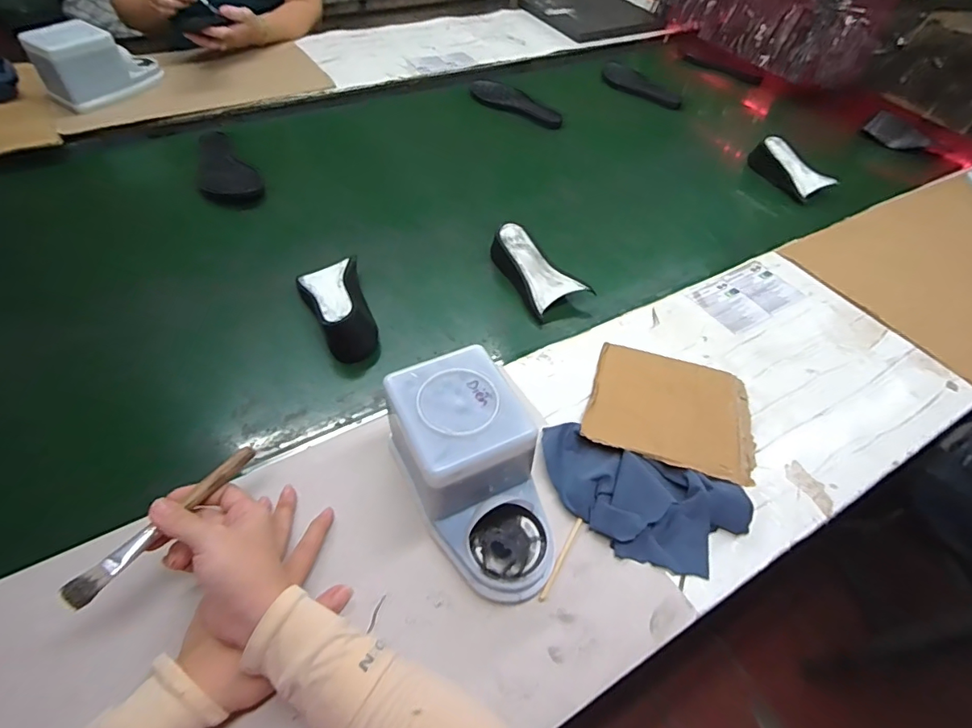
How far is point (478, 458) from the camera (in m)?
0.370
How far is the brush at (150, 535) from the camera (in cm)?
36.9
